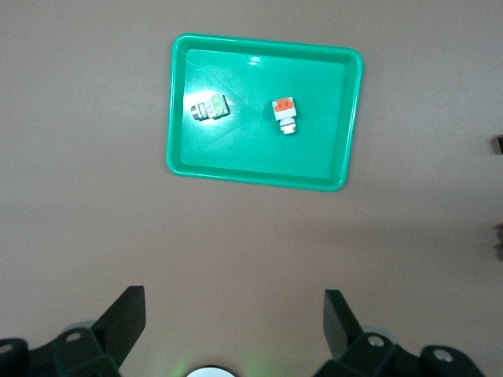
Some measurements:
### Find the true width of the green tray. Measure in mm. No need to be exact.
334

